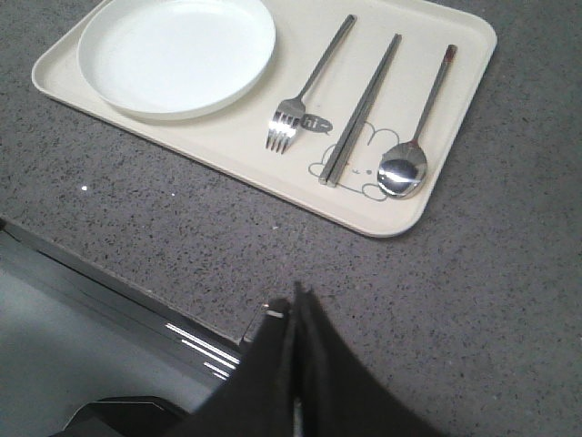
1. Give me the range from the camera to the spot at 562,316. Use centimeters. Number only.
30.2
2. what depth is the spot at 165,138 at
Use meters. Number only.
0.385
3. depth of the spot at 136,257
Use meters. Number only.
0.332
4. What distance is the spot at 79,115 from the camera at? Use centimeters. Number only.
40.5
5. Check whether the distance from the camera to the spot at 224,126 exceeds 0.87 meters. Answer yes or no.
no
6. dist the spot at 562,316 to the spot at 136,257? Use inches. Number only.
11.8
